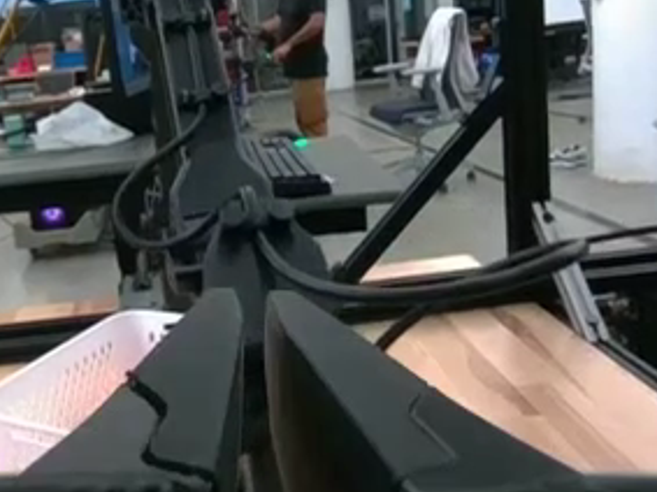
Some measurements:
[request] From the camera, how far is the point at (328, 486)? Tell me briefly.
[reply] Roughly 7.7 centimeters from the viewpoint.
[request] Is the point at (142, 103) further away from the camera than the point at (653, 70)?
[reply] no
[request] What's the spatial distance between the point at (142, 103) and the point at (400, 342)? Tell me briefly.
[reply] Somewhere around 73.8 centimeters.
